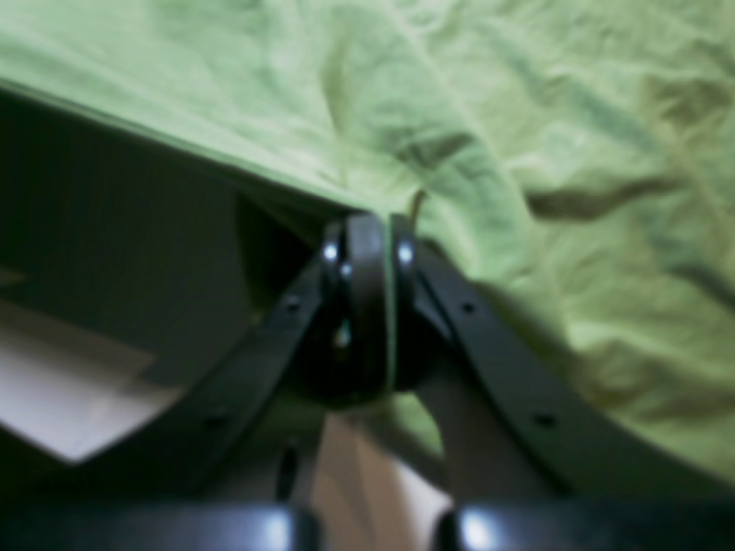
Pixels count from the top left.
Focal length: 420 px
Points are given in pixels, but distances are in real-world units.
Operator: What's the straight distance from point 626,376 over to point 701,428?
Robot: 4.1 cm.
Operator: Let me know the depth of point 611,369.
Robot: 16.6 cm.
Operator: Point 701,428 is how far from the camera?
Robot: 16.8 cm.
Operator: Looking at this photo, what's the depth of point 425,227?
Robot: 17.0 cm.
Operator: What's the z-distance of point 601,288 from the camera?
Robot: 17.6 cm.
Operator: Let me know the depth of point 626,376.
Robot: 16.6 cm.
